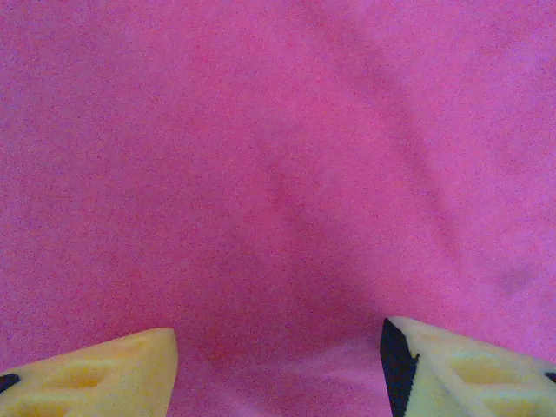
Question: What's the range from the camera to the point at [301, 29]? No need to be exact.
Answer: 9 cm.

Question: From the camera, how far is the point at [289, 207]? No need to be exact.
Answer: 10 cm.

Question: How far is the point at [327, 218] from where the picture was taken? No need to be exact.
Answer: 10 cm.

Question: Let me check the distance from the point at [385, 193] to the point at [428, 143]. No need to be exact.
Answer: 2 cm.

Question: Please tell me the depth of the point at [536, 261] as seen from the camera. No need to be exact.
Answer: 11 cm.

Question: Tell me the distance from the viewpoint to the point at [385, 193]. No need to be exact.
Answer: 10 cm.

